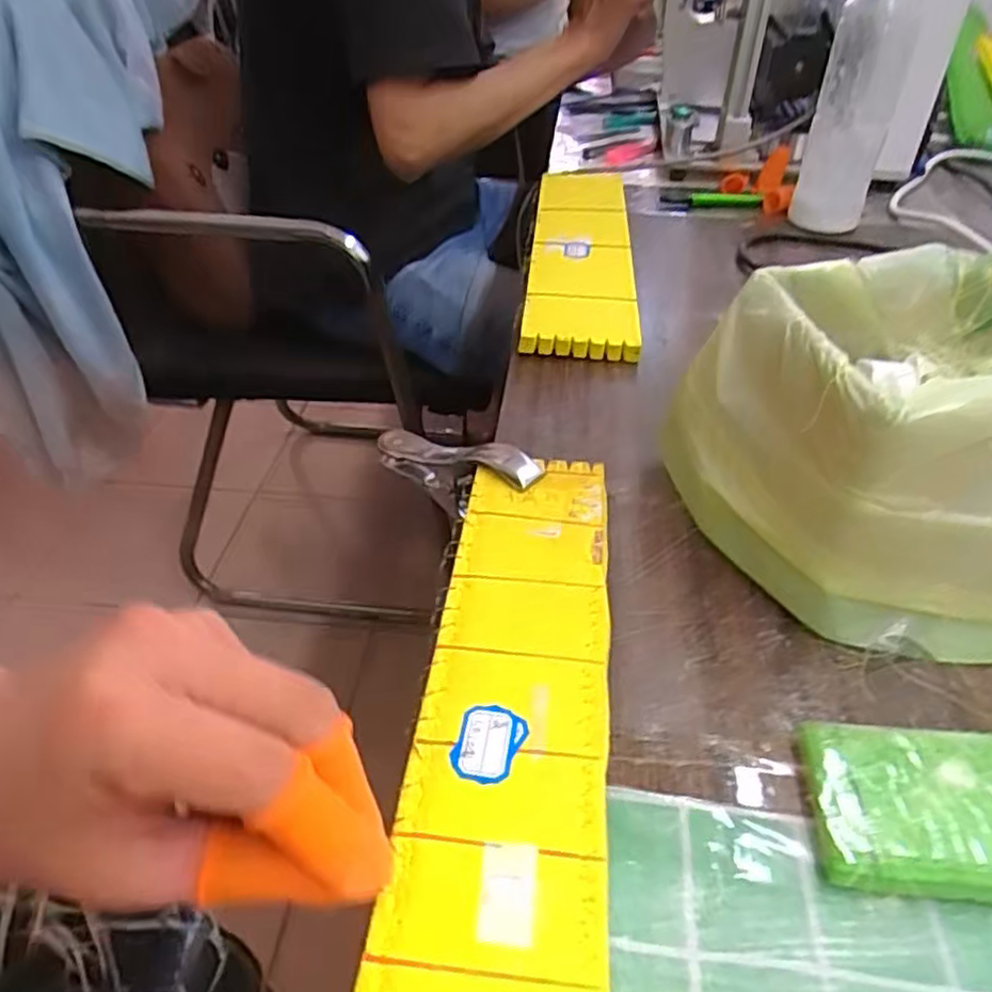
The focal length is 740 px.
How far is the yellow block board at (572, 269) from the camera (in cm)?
63.0
